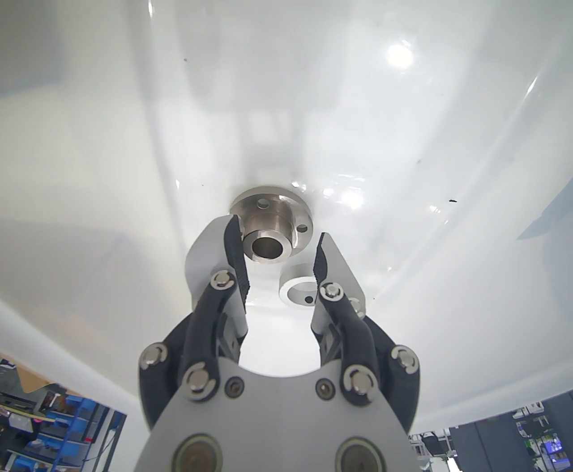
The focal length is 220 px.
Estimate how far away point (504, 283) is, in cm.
18.4
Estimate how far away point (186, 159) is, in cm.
11.8
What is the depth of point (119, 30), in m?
0.081
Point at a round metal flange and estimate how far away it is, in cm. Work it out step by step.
Location: (275, 218)
Edge pixels: (260, 187), (287, 258)
Size in pixels = sqrt((287 - 260)**2 + (258 - 187)**2) = 76 px
Actual size ~ 4.6 cm
Distance from the camera = focal length * actual size / size in pixels = 220 * 4.6 / 76 = 13.3 cm
